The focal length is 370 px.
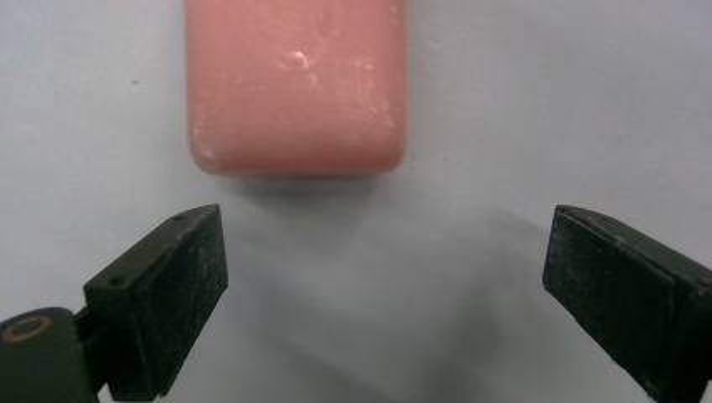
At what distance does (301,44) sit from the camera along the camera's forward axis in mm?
83

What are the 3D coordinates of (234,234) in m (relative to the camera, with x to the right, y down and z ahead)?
(-0.038, 0.010, 0.114)

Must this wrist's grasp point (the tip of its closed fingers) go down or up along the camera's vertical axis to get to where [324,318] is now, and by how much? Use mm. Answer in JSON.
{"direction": "down", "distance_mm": 30}

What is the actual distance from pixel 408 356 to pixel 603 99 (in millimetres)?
99

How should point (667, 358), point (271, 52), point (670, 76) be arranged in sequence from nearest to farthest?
point (667, 358) → point (271, 52) → point (670, 76)

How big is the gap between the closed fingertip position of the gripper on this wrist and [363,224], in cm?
0.6

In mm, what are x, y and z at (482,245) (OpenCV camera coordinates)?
(39, 14, 113)

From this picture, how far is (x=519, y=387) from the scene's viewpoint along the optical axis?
11.5cm

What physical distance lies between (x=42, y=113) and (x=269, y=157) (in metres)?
0.08

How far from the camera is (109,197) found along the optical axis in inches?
4.47

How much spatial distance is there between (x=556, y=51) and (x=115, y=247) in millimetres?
149

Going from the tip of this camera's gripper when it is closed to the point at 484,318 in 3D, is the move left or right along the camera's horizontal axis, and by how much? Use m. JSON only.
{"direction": "right", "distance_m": 0.032}

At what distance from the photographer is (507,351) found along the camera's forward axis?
11.5cm

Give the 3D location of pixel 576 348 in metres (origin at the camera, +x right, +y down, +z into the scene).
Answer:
(0.070, 0.047, 0.115)

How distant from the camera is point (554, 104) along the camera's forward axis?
0.11 meters

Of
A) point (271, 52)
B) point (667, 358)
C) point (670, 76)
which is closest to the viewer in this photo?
point (667, 358)

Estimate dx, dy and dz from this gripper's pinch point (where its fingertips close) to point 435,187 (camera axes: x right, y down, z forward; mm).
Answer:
(16, -11, 0)

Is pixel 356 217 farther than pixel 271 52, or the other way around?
pixel 356 217

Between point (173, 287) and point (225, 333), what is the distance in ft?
0.18

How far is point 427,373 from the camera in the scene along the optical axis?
0.378 ft

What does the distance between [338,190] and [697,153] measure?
0.11 m

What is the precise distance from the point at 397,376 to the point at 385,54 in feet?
0.31

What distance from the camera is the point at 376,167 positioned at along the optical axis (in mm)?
88

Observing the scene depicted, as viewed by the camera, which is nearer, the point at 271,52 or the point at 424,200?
the point at 271,52

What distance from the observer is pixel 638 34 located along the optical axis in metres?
0.11

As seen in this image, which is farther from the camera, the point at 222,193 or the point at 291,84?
the point at 222,193

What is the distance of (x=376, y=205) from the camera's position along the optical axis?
0.11 meters
